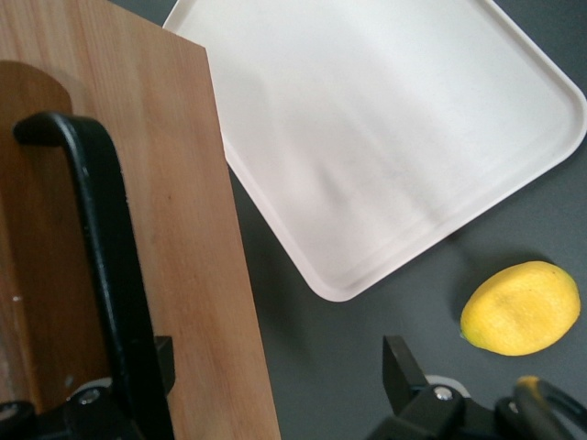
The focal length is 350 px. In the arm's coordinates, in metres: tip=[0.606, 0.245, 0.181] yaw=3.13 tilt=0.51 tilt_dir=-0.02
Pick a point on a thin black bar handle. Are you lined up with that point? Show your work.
Thin black bar handle: at (98, 183)
Going straight down, the gripper lands at: (392, 253)
Error right in the image: about -0.020 m
Error up in the image: about 0.072 m
Image right, in the arm's axes = (cos(yaw), sin(yaw)) = (cos(3.13), sin(3.13)) = (-1.000, 0.012)
Image up, in the arm's axes = (-sin(yaw), cos(yaw)) = (-0.012, -1.000)
Move = error right * image right + error up * image up = -0.020 * (-1.000, 0.012) + 0.072 * (-0.012, -1.000) = (0.019, -0.072) m
Target = tip + move = (0.606, 0.245) + (0.019, -0.072) = (0.625, 0.173) m
Distance to move = sqrt(0.019^2 + (-0.072)^2) = 0.074 m
Lined up (within 0.02 m)? 0.074 >= 0.02, so no
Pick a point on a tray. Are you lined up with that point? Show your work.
Tray: at (382, 119)
Going straight down, the gripper lands at: (392, 253)
Error right in the image: about -0.009 m
Error up in the image: about 0.120 m
Image right, in the arm's axes = (cos(yaw), sin(yaw)) = (cos(3.13), sin(3.13)) = (-1.000, 0.012)
Image up, in the arm's axes = (-sin(yaw), cos(yaw)) = (-0.012, -1.000)
Move = error right * image right + error up * image up = -0.009 * (-1.000, 0.012) + 0.120 * (-0.012, -1.000) = (0.008, -0.120) m
Target = tip + move = (0.606, 0.245) + (0.008, -0.120) = (0.614, 0.125) m
Distance to move = sqrt(0.008^2 + (-0.120)^2) = 0.120 m
Lined up (within 0.02 m)? 0.120 >= 0.02, so no
